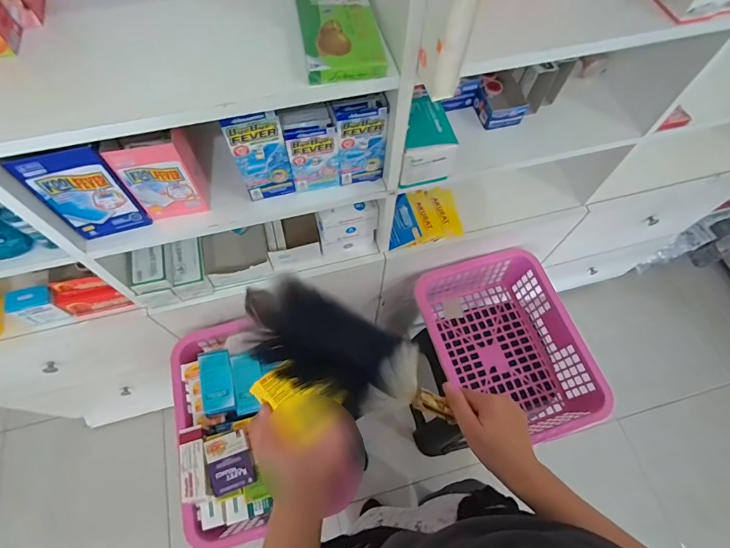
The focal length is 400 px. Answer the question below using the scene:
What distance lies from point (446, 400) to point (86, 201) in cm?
54.1

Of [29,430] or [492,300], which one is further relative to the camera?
[29,430]

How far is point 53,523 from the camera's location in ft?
4.190

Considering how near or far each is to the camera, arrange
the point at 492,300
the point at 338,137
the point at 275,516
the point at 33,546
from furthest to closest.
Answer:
the point at 33,546
the point at 492,300
the point at 338,137
the point at 275,516

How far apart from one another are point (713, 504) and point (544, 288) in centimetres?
135.8

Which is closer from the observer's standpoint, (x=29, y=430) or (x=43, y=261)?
(x=43, y=261)

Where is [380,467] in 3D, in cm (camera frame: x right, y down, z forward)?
(5.1, 62.4, 129.5)

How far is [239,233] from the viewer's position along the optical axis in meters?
0.848

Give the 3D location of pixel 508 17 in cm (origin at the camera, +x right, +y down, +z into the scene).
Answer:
(27.2, -48.6, 76.1)

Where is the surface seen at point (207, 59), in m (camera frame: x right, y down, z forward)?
(-0.257, -0.349, 0.653)

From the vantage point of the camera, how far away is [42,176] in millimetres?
492

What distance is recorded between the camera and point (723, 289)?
1.533m

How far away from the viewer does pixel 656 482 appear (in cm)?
163.7

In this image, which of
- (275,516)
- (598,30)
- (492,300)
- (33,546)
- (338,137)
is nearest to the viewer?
(275,516)

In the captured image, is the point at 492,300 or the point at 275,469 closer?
the point at 275,469

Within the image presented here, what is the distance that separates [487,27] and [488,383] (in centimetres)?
77.7

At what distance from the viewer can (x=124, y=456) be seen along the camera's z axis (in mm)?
1308

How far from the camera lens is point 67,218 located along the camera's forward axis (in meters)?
0.562

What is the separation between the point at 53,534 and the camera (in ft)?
4.164

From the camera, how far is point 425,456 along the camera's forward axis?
1.295m

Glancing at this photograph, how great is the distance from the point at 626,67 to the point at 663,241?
3.102 ft

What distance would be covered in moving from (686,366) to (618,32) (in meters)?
1.502

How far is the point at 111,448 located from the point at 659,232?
196.8 centimetres
